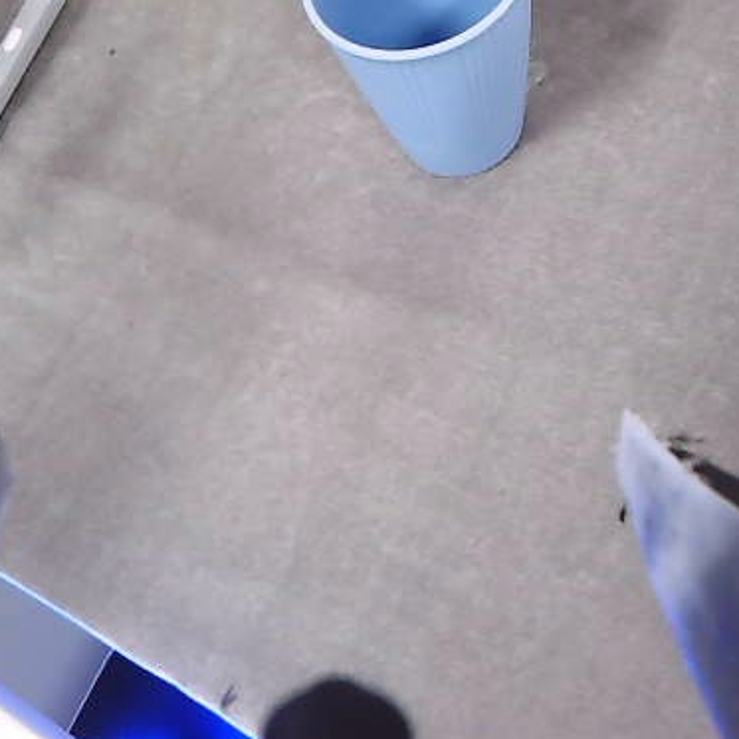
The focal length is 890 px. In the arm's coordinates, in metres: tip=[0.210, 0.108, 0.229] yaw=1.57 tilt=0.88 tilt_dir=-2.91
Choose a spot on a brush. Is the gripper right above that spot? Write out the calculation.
Brush: pixel (32, 26)
Where the gripper would land: (477, 621)
Error right in the picture ≈ -0.219 m
Error up in the picture ≈ 0.312 m
Picture right, in the arm's axes = (cos(yaw), sin(yaw)) = (cos(1.57), sin(1.57)) = (0.001, 1.000)
Picture up, in the arm's axes = (-sin(yaw), cos(yaw)) = (-1.000, 0.001)
Move = error right · picture right + error up · picture up = -0.219 · (0.001, 1.000) + 0.312 · (-1.000, 0.001) = (-0.312, -0.219) m
Goal = tip + move = (0.210, 0.108) + (-0.312, -0.219) = (-0.102, -0.111) m
Distance to move = √((-0.312)² + (-0.219)²) = 0.381 m
Lined up (within 0.02 m)? 0.381 ≥ 0.02, so no
